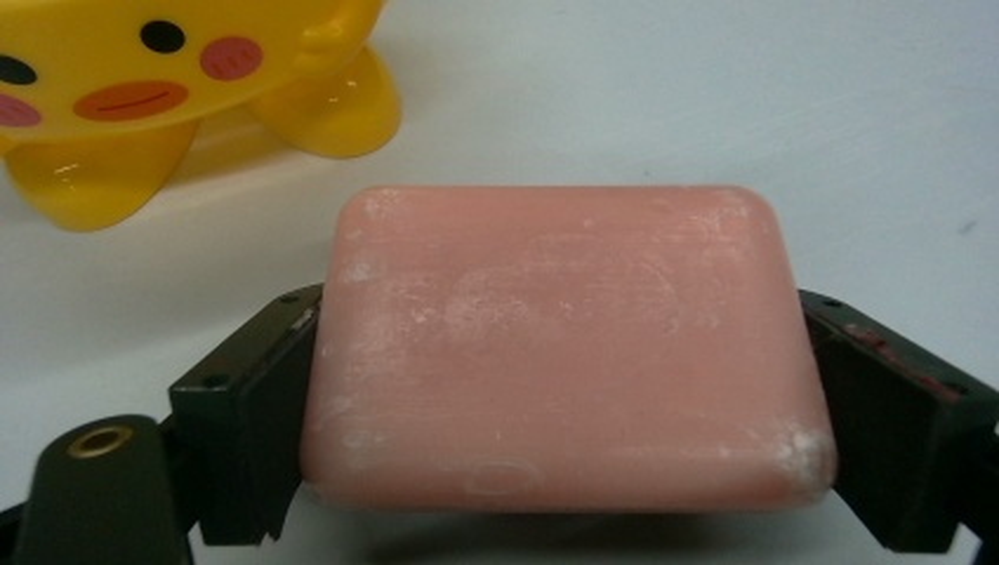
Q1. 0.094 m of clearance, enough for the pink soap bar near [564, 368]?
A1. Yes

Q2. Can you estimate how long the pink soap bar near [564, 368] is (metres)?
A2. 0.070

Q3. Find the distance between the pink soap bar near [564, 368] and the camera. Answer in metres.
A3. 0.069

